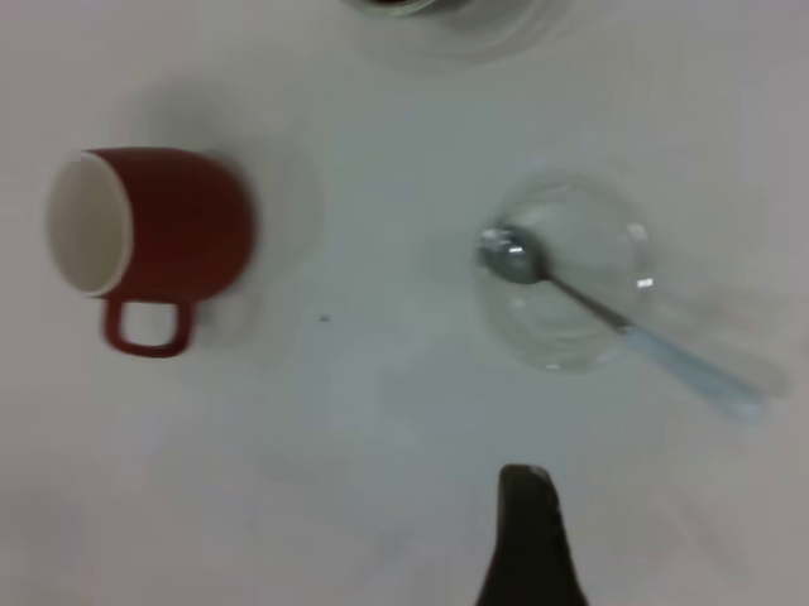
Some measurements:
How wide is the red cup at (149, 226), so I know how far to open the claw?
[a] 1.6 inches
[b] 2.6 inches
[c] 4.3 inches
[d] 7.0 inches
c

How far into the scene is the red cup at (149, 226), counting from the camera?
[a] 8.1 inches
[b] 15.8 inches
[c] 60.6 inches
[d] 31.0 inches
b

